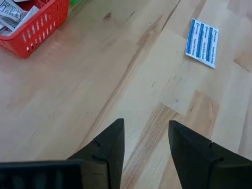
Your fingertips get to the striped packet at (201, 43) if you move the hand 10.6 centimetres right, 4.2 centimetres up and 20.9 centimetres forward.
